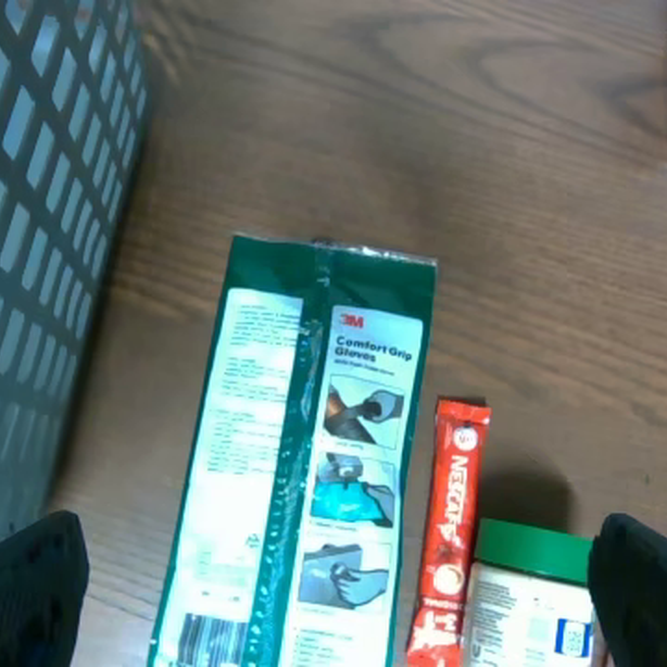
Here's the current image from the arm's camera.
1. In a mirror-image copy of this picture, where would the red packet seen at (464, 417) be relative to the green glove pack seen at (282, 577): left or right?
left
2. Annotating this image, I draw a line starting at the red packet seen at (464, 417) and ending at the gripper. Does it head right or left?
left
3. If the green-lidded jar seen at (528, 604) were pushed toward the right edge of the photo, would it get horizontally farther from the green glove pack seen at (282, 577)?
yes
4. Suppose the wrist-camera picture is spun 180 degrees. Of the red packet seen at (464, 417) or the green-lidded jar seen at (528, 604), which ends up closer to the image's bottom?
the red packet
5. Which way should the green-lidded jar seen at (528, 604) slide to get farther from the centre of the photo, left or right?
right
